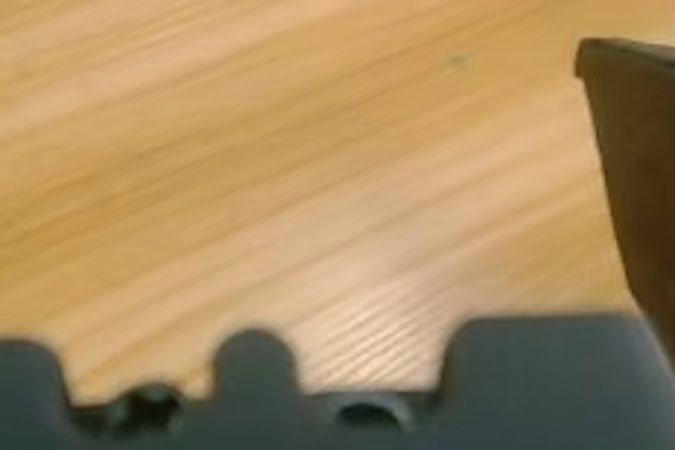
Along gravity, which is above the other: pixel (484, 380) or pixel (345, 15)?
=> pixel (484, 380)
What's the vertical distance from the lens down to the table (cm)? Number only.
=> 33.2
